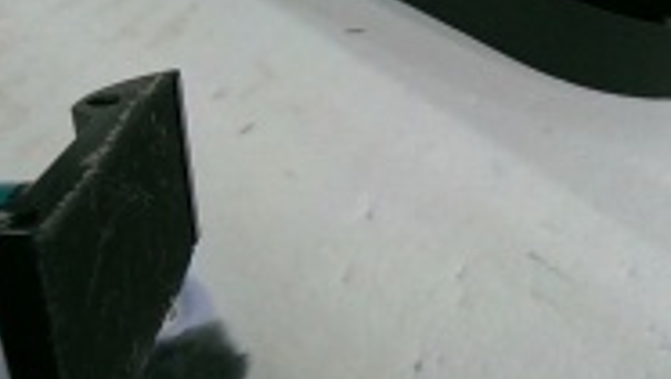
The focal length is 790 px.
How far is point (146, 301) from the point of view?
98 mm

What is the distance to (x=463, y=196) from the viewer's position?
0.677ft

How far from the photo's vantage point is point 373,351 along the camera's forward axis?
0.181m

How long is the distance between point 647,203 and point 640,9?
0.228ft

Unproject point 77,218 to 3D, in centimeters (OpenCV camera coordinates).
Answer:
(-2.6, 0.3, 8.2)

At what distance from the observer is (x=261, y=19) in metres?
0.240

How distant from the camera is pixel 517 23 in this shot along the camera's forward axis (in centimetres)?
22.7

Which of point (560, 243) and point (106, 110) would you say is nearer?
point (106, 110)

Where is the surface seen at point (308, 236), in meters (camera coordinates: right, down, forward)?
(-0.006, 0.012, 0.197)

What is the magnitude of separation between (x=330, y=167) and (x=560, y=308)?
0.228ft

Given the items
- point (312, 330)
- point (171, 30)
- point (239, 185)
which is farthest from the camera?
point (171, 30)

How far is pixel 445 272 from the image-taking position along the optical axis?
7.61 inches

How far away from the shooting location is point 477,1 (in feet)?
0.753

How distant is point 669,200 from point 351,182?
0.286 feet

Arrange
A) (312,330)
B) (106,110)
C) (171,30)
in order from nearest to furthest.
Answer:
(106,110) → (312,330) → (171,30)

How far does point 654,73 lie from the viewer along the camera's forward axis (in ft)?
0.727

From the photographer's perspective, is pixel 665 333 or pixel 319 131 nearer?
pixel 665 333

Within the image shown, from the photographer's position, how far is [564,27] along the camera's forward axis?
8.66 inches

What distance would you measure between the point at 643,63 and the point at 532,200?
55 millimetres

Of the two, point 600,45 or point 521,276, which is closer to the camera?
point 521,276

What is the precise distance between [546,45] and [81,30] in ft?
0.449

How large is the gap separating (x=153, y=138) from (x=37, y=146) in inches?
4.76

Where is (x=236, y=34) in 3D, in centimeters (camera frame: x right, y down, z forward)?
(-2.9, -4.7, 23.6)
